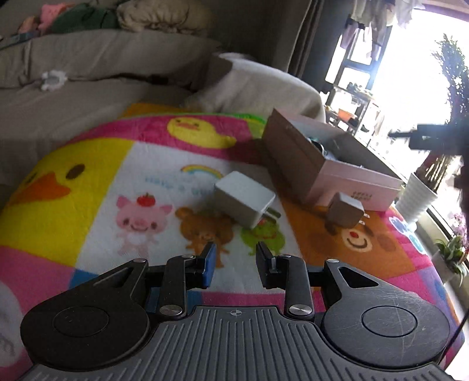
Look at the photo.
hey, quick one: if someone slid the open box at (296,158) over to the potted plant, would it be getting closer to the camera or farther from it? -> farther
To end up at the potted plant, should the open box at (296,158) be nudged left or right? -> right
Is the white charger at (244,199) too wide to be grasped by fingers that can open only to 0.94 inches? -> Yes
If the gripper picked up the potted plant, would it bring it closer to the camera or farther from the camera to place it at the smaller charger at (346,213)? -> closer
